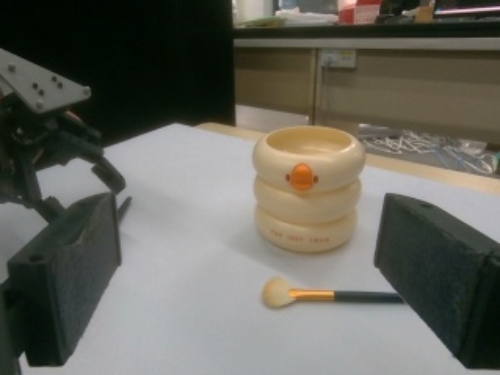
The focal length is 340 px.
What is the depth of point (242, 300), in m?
0.278
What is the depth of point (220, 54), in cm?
140.4
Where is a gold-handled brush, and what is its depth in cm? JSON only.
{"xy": [279, 294], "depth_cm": 27.0}
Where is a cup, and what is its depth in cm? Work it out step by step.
Position in the image: (309, 157)
Edges: (254, 189), (361, 189)
Span in the image = 361 − 254 = 107 px
Actual span ≈ 9.7 cm
Distance from the camera = focal length × actual span / span in the image = 340 × 9.7 / 107 = 30.8 cm
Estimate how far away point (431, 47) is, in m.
1.461
